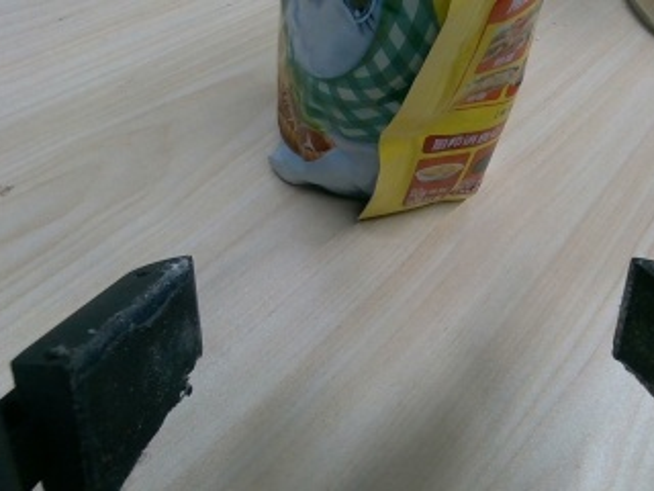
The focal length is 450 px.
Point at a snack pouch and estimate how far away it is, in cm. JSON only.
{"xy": [401, 68], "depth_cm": 9.9}
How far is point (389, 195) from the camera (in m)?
0.143
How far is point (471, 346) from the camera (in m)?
0.140
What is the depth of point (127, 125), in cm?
17.6
